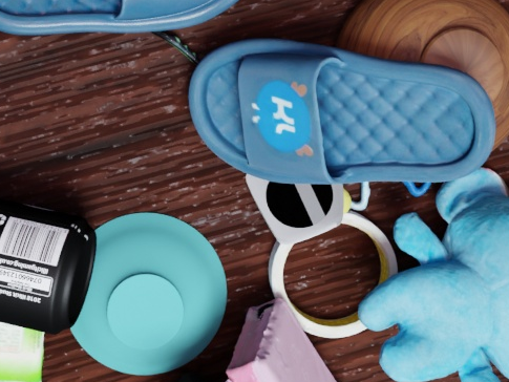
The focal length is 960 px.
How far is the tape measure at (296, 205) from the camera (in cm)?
70.1
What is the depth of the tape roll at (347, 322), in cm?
71.5
